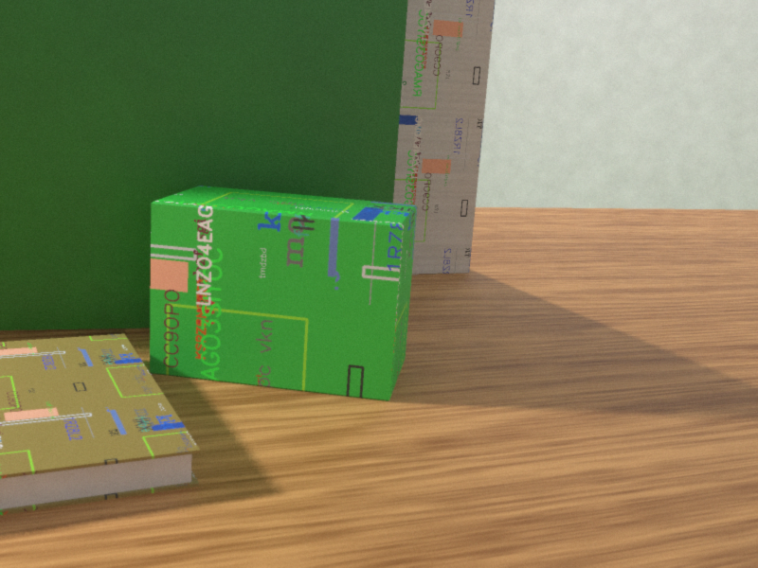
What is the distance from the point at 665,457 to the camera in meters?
0.305

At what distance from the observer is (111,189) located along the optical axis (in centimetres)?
38.2

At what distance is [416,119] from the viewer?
528 mm

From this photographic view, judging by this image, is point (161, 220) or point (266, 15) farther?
point (266, 15)

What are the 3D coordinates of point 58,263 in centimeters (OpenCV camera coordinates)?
(-13.9, -0.9, 38.3)

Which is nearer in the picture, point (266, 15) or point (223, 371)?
point (223, 371)

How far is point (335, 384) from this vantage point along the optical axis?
33.9cm

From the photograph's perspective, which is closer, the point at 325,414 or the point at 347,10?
the point at 325,414

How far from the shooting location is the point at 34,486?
9.47 inches

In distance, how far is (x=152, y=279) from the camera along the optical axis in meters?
0.340

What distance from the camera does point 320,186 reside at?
0.408 metres

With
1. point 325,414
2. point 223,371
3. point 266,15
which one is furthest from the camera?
point 266,15

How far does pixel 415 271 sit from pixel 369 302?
0.739 ft

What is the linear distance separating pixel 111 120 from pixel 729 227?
2.141 feet

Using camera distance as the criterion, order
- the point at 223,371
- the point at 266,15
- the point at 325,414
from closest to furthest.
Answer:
the point at 325,414, the point at 223,371, the point at 266,15

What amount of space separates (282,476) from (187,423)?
51mm

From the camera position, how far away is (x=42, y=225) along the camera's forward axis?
378mm

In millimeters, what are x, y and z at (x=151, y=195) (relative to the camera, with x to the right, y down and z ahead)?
(-100, -39, 387)

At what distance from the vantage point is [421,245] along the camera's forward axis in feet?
1.805

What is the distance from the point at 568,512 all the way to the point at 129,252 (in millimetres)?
226

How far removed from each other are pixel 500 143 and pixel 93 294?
11.224 feet

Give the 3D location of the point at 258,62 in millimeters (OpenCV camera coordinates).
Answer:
(-53, -97, 386)

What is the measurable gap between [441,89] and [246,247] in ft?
0.785
